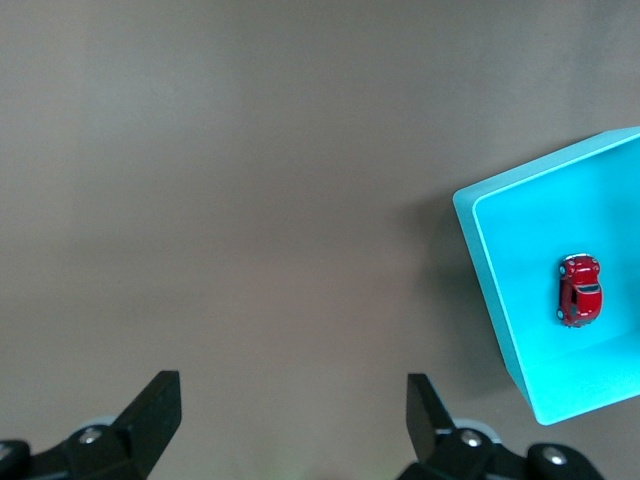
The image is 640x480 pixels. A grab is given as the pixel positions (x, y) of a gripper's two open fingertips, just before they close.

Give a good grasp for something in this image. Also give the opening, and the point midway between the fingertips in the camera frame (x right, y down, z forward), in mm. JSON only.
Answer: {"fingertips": [[549, 288], [603, 286]], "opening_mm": 78, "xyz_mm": [360, 65, 543]}

